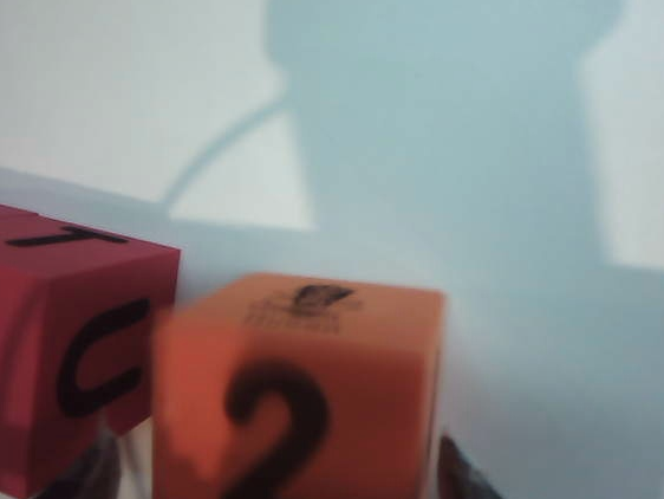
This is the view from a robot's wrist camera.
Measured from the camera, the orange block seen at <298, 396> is nine centimetres away.
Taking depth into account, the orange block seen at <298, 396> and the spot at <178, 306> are seven centimetres apart.
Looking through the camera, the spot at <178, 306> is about fifteen centimetres away.
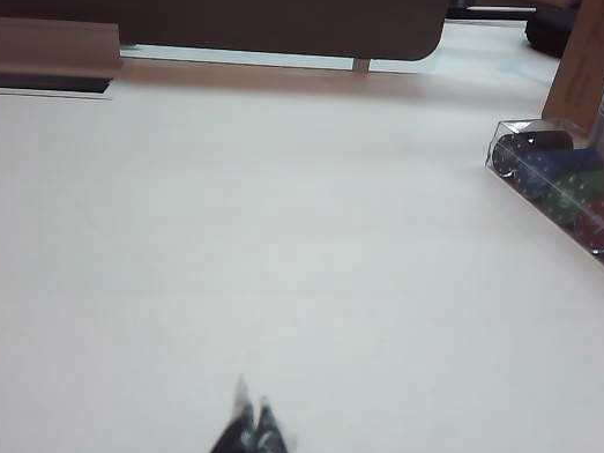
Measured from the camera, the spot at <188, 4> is sixty-seven centimetres away.
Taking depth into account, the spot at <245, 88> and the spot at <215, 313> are forty centimetres apart.
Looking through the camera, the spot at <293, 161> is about fifty centimetres away.
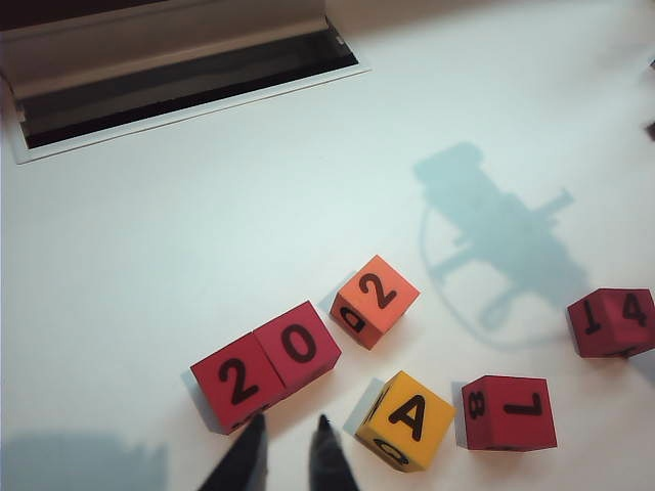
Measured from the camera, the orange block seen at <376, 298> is thirty-eight centimetres away.
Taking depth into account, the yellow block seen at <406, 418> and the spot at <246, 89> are thirty-nine centimetres apart.
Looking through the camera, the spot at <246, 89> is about fifty-three centimetres away.
